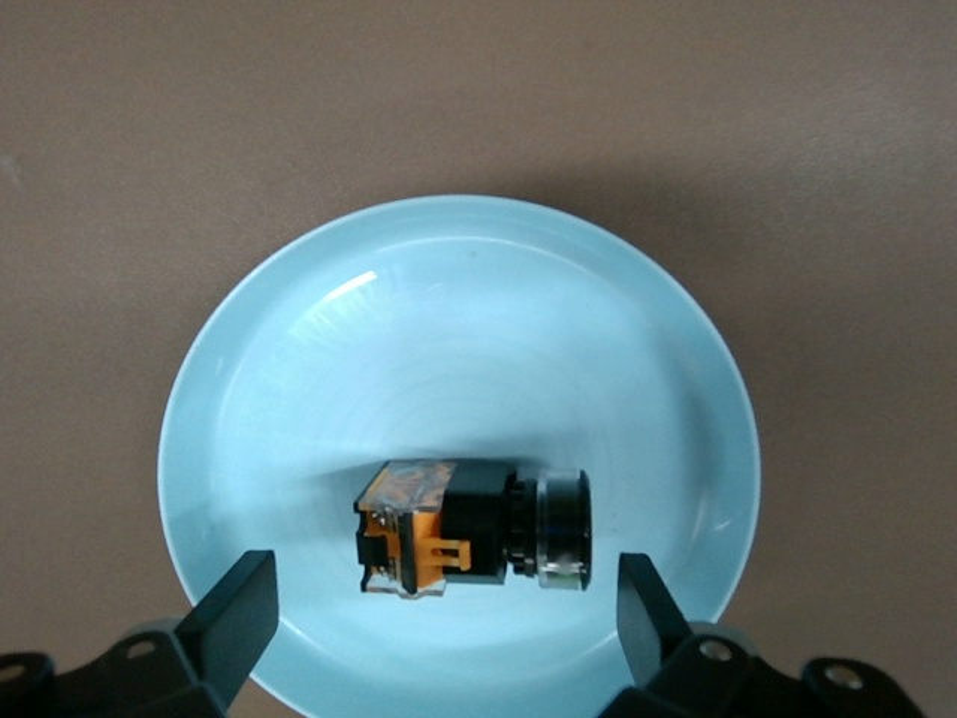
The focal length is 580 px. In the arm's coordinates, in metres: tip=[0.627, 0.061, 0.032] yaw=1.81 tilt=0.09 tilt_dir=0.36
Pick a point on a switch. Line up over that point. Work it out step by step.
Switch: at (471, 527)
Where the gripper would land: (446, 584)
Gap right in the picture ≈ 0.007 m
Gap up in the picture ≈ 0.018 m
Picture right, in the arm's axes = (cos(yaw), sin(yaw)) = (cos(1.81), sin(1.81)) = (-0.237, 0.972)
Picture up, in the arm's axes = (-sin(yaw), cos(yaw)) = (-0.972, -0.237)
Move = gap right × picture right + gap up × picture up = 0.007 × (-0.237, 0.972) + 0.018 × (-0.972, -0.237) = (-0.019, 0.003) m
Goal = tip + move = (0.627, 0.061) + (-0.019, 0.003) = (0.608, 0.064) m
Distance to move = √((-0.019)² + 0.003²) = 0.019 m
Lined up before moving (within 0.02 m)? 0.019 < 0.02, so yes
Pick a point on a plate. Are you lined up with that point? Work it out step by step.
Plate: at (450, 344)
Where the gripper would land: (446, 584)
Gap right in the picture ≈ 0.001 m
Gap up in the picture ≈ 0.065 m
Picture right, in the arm's axes = (cos(yaw), sin(yaw)) = (cos(1.81), sin(1.81)) = (-0.237, 0.972)
Picture up, in the arm's axes = (-sin(yaw), cos(yaw)) = (-0.972, -0.237)
Move = gap right × picture right + gap up × picture up = 0.001 × (-0.237, 0.972) + 0.065 × (-0.972, -0.237) = (-0.063, -0.014) m
Goal = tip + move = (0.627, 0.061) + (-0.063, -0.014) = (0.564, 0.047) m
Distance to move = √((-0.063)² + (-0.014)²) = 0.065 m
Lined up (within 0.02 m)? 0.065 ≥ 0.02, so no
